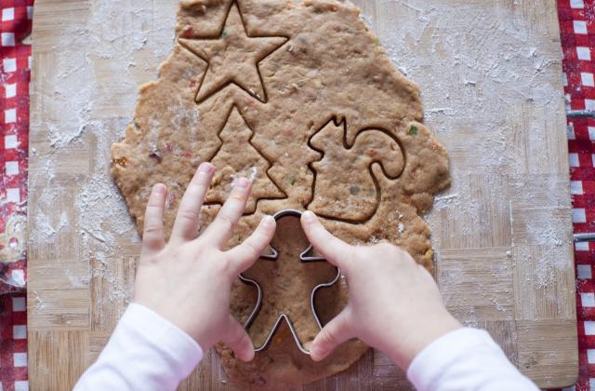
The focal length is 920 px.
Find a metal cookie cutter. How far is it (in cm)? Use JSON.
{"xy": [283, 314], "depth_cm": 53.0}
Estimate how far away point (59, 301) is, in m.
0.55
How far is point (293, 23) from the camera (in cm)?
54.9
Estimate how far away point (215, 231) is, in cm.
50.8
